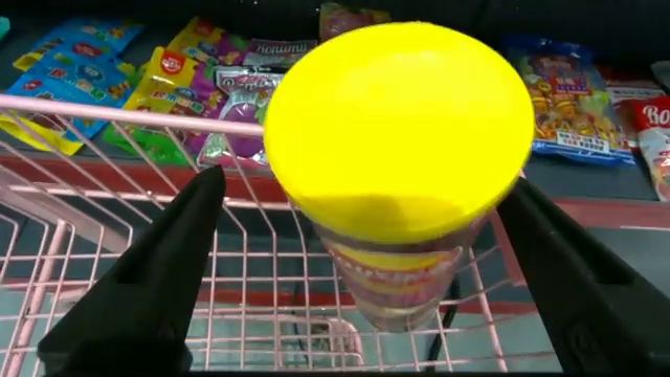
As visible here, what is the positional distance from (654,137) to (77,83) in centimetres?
78.6

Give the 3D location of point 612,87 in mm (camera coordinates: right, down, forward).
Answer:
(444, -174, 544)

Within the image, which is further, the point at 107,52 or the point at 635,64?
the point at 635,64

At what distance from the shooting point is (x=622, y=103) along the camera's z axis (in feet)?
1.671

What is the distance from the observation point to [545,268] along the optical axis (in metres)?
0.090

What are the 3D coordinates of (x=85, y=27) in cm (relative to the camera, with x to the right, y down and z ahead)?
(-36.3, -24.1, 48.0)

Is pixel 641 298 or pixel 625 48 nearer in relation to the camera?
pixel 641 298

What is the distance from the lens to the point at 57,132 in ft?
1.269

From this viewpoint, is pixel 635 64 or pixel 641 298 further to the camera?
pixel 635 64

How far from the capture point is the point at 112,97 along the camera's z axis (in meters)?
0.435

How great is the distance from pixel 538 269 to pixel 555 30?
2.043 ft

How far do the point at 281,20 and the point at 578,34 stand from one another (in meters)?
0.490

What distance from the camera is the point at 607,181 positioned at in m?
0.464

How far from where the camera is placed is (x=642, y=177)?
47.6cm

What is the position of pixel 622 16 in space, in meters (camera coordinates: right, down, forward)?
(0.452, -0.285, 0.537)

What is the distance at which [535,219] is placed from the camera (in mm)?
96

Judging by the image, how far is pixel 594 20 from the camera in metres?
0.543

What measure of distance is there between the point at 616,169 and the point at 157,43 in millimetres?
691

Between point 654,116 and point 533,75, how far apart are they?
0.578 feet

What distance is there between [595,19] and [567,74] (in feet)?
0.412

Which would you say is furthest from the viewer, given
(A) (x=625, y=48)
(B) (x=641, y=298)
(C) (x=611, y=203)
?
(A) (x=625, y=48)

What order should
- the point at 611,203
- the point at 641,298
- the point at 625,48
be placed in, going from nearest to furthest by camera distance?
the point at 641,298 → the point at 611,203 → the point at 625,48

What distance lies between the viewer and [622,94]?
1.738 feet
